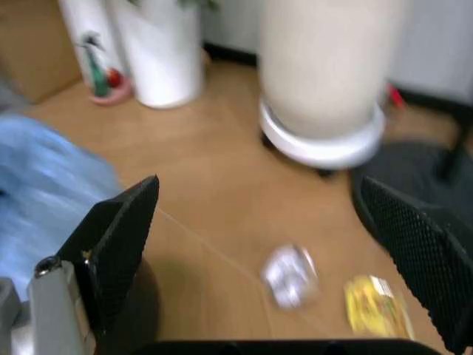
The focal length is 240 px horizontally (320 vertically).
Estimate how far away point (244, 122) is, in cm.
100.7
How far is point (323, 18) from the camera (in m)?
0.536
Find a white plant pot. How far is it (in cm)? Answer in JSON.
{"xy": [160, 29], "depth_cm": 95.9}
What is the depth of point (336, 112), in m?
0.638
